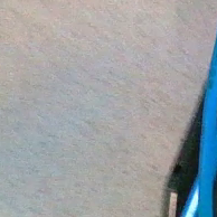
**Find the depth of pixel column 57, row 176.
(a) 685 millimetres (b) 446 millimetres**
(b)

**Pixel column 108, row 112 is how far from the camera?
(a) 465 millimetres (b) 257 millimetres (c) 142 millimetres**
(a)

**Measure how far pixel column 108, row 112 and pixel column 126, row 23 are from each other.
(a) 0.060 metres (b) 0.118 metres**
(b)

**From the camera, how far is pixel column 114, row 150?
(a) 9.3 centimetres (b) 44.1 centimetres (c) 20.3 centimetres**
(b)

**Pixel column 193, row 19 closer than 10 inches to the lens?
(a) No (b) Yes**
(a)

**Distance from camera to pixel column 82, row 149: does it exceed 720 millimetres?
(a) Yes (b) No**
(b)

